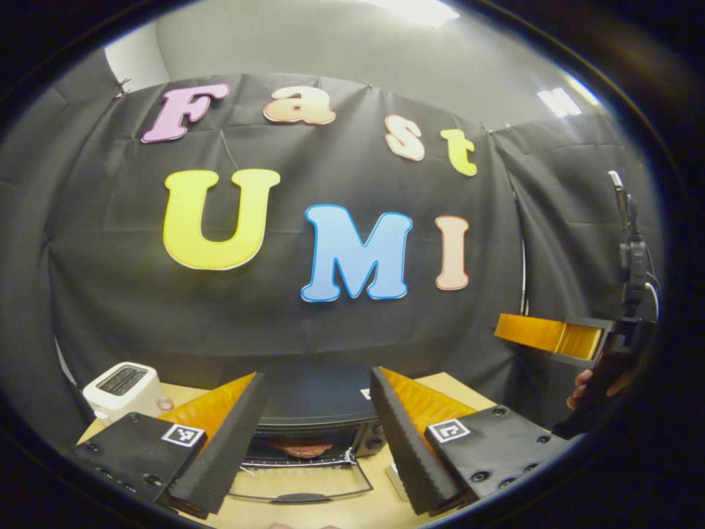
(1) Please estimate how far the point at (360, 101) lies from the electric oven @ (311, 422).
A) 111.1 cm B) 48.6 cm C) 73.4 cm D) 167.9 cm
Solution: A
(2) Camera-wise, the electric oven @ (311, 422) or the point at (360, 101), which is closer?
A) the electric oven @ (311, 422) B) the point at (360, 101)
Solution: A
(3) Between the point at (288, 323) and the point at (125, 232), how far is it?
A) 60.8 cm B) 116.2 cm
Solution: A
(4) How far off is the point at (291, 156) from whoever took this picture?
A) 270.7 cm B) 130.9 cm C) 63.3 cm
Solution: C
